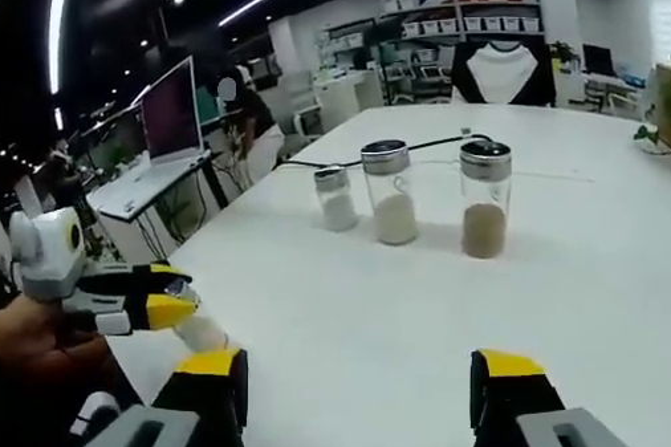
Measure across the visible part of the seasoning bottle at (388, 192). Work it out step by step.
True size ≈ 4.7 cm
Endpoints: (370, 196), (409, 189)
Apparent size = √((409 − 370)² + (196 − 189)²) = 40 px
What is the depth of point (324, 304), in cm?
29.9
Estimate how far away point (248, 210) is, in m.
0.54
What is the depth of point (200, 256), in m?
0.44
